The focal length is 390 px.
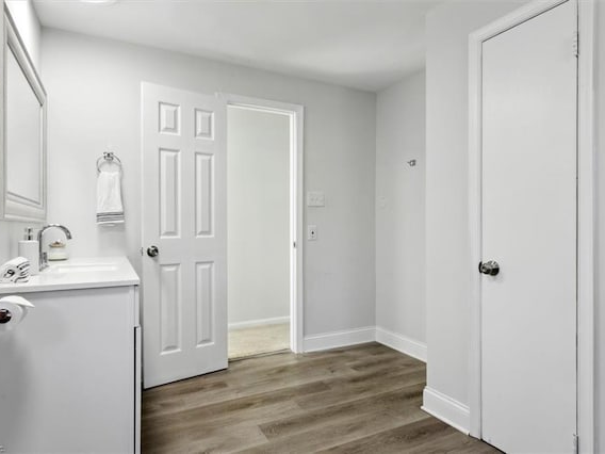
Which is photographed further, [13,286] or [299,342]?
[299,342]

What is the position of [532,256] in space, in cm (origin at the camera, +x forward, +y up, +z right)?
(171, -13, 102)

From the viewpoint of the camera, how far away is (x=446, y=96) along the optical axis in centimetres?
215

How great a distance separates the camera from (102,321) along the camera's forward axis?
1.50m

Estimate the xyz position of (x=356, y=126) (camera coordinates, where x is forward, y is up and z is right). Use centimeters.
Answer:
(358, 93, 50)

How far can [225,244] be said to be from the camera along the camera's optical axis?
2.95 meters

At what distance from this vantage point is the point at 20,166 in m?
1.73

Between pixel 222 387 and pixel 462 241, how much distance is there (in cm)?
180

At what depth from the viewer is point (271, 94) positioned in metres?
3.19

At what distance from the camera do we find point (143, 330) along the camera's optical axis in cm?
263

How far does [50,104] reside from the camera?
248 cm

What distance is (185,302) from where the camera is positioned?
110 inches

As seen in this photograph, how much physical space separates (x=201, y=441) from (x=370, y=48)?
2.66m

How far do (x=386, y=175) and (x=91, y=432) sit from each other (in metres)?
2.87

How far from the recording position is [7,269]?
1416 millimetres

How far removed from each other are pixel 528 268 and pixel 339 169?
2.03 metres

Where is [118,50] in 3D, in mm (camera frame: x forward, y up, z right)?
(2661, 1199, -1248)

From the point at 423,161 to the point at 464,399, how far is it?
1.78 m

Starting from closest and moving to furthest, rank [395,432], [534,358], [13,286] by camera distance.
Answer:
[13,286] < [534,358] < [395,432]

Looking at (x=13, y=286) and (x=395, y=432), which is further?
(x=395, y=432)

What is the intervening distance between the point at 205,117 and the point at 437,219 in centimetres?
178

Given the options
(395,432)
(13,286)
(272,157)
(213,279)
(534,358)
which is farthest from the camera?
(272,157)

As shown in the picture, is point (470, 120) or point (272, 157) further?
point (272, 157)
